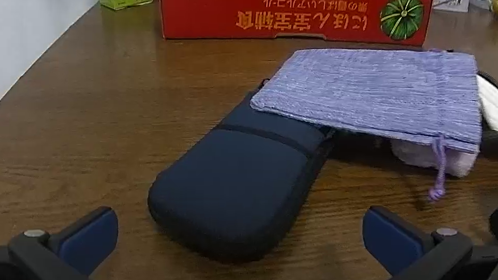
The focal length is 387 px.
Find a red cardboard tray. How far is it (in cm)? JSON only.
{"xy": [295, 12], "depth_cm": 41.9}
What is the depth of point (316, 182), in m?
0.221
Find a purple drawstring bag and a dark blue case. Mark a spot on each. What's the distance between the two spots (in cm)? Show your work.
Purple drawstring bag: at (376, 92), depth ≈ 23.3 cm
Dark blue case: at (237, 192), depth ≈ 17.8 cm
Offset across the image ≈ 10.1 cm
Depth offset = 23.3 − 17.8 = 5.5 cm
Distance = √(offset across the image² + depth offset²) = √(10.1² + 5.5²) = 11.5 cm
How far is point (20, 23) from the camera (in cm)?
73.9
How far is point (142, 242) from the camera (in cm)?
18.2
